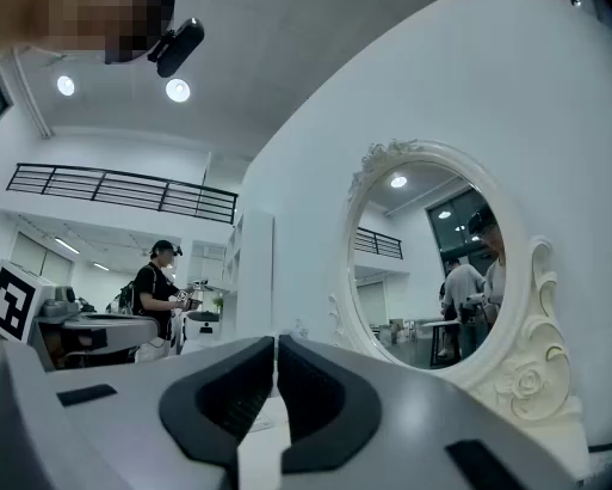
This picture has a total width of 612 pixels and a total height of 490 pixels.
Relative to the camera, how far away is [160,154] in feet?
10.741

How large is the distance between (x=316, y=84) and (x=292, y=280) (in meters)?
4.278

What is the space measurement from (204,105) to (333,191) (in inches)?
169.61

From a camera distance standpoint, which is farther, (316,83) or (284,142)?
(316,83)

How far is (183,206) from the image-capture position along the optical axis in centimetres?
312.0

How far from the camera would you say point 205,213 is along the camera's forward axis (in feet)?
10.979

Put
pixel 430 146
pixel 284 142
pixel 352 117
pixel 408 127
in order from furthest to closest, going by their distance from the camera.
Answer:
pixel 284 142, pixel 352 117, pixel 408 127, pixel 430 146

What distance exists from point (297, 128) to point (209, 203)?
2863mm

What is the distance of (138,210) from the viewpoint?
2.525 metres

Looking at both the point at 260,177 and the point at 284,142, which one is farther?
the point at 260,177

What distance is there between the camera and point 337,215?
760 millimetres

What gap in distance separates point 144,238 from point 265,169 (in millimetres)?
2797

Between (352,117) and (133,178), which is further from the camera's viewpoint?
(133,178)

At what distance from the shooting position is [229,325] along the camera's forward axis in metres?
1.347

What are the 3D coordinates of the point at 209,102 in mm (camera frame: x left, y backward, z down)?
(2010, -3020, -3164)

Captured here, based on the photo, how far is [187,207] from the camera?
316.6 cm

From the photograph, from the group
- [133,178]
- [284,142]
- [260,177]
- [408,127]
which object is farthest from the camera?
[133,178]

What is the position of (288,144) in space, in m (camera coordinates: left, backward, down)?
(0.139, -1.461, -0.881)

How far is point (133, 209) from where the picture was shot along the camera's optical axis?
246.3 centimetres

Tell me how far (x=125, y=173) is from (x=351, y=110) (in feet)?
14.298

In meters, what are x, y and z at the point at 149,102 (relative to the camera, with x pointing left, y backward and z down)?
(3.292, -2.476, -3.208)

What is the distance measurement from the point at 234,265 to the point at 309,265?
0.783 m

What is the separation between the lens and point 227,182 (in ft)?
13.642
